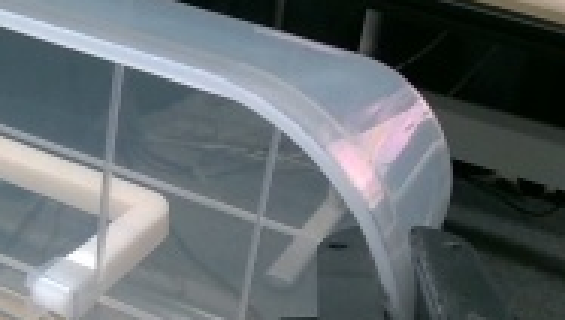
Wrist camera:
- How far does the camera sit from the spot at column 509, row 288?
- About 61.3 in.
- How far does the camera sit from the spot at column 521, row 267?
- About 64.6 in.
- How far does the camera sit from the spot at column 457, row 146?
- About 62.9 in.
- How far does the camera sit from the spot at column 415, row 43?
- About 67.4 in.
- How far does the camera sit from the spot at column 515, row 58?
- About 67.3 in.
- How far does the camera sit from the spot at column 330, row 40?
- About 76.0 in.
